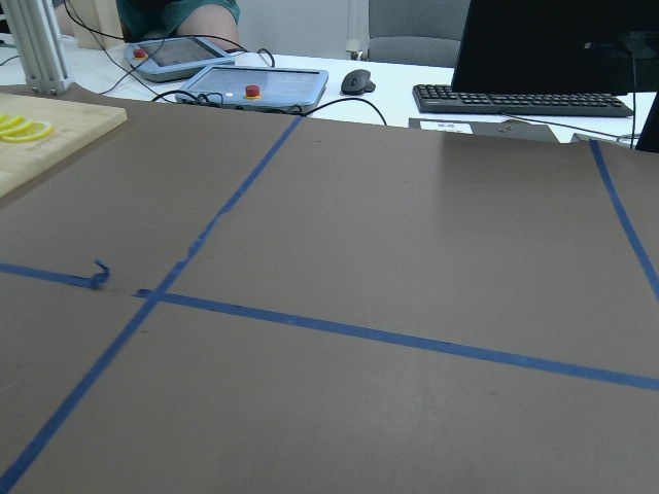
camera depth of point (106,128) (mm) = 633
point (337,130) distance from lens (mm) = 662
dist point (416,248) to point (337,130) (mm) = 281
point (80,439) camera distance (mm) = 283
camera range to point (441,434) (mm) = 292
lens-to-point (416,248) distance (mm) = 445
